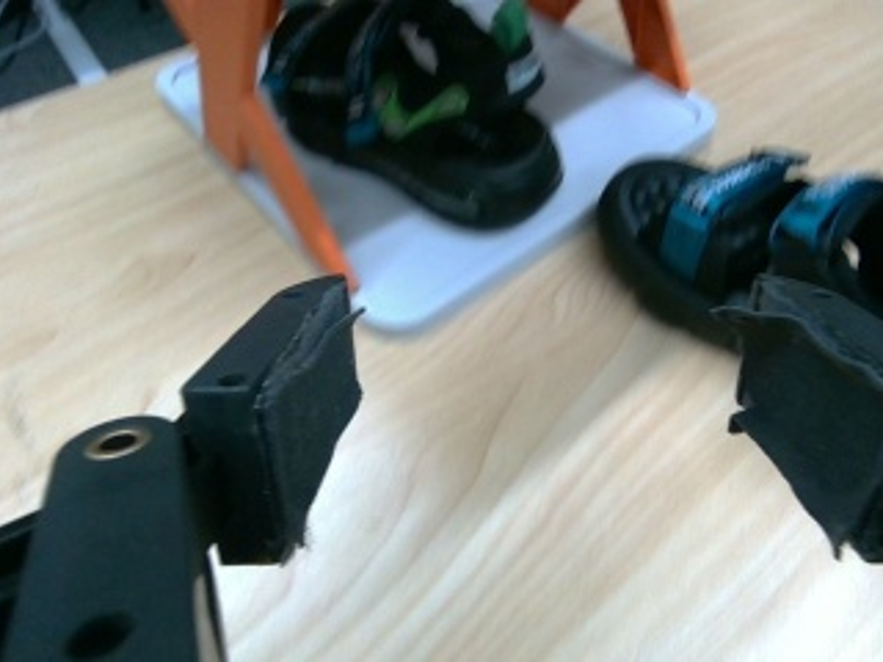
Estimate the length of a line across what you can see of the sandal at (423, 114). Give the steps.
True size ≈ 13.1 cm
Endpoints: (282, 114), (531, 114)
Size in pixels = 531 - 282 = 249 px
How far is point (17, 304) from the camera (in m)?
0.274
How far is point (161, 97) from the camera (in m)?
0.367
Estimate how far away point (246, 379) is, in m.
0.074
